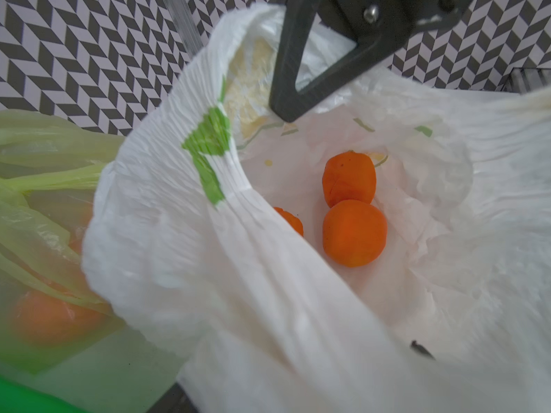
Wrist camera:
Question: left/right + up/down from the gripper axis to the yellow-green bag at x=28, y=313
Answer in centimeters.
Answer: The in-plane displacement from the gripper axis to the yellow-green bag at x=28, y=313 amounts to 24.2 centimetres to the left and 7.3 centimetres down.

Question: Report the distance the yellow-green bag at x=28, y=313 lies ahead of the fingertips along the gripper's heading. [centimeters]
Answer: 8.5 centimetres from the fingertips.

